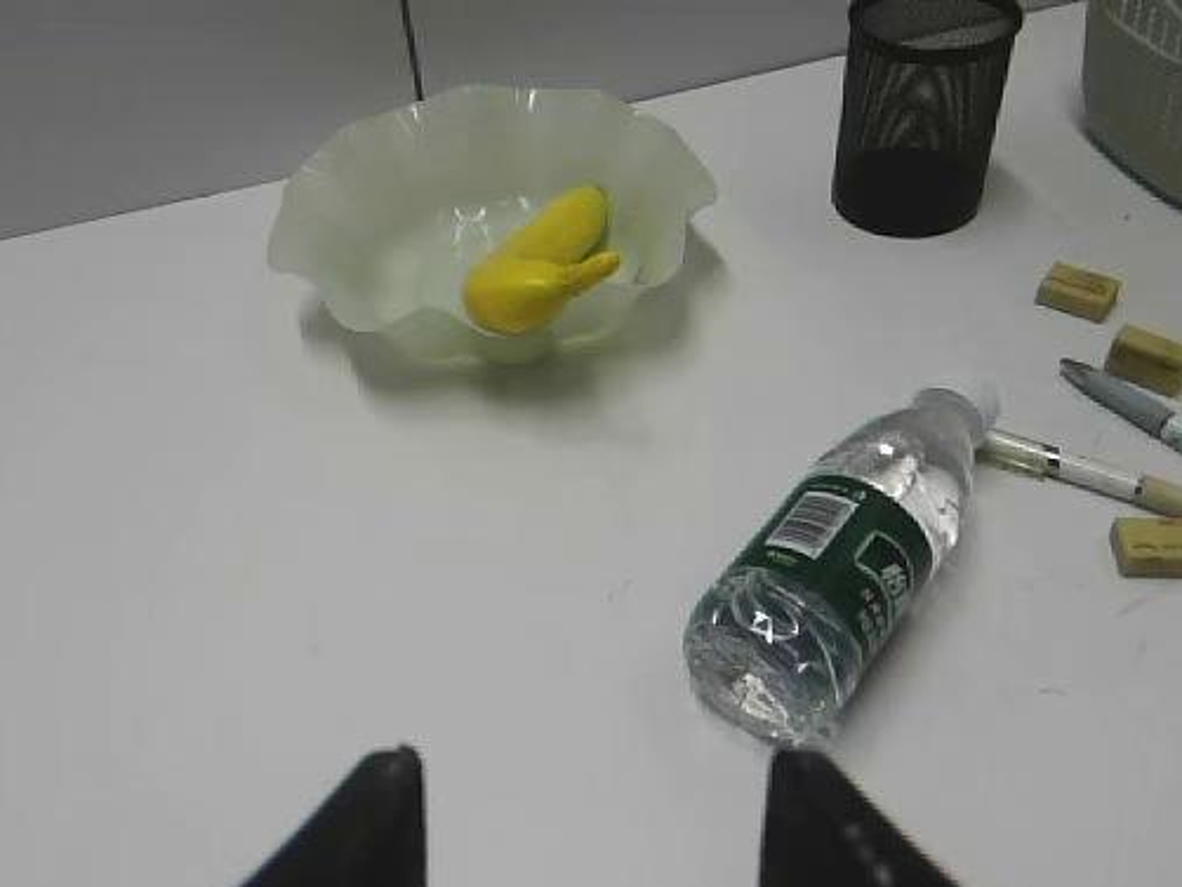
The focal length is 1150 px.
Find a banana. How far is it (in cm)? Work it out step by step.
Pixel: (512, 295)
Opposite edges: (540, 259), (544, 322)
Span in pixels = √((544 - 540)² + (322 - 259)²) = 63 px
Real span ≈ 2.6 cm
Depth = focal length · real span / span in pixels = 1150 · 2.6 / 63 = 47.5 cm
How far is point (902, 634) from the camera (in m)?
0.437
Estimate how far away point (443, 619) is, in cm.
45.7
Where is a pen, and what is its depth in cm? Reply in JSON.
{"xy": [1114, 394], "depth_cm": 50.6}
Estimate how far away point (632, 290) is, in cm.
52.6
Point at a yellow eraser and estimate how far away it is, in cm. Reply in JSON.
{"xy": [1152, 547], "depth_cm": 44.3}
